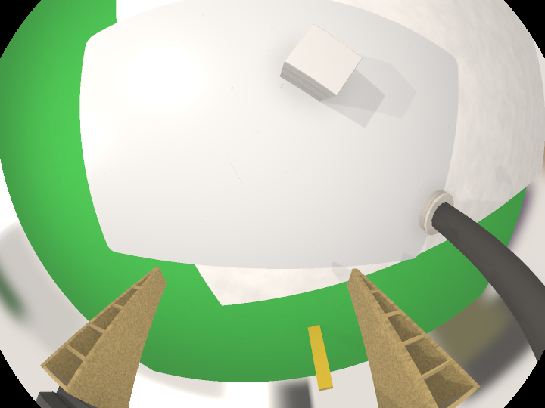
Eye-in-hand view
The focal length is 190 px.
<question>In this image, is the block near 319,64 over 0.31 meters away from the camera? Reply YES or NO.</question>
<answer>NO</answer>
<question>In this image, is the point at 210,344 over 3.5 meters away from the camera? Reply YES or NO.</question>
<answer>NO</answer>
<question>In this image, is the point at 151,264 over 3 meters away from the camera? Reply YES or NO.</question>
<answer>NO</answer>
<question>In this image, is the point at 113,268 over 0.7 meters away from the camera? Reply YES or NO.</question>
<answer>YES</answer>
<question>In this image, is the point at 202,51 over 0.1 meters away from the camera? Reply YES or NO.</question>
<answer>YES</answer>
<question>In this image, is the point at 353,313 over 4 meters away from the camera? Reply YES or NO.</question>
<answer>NO</answer>
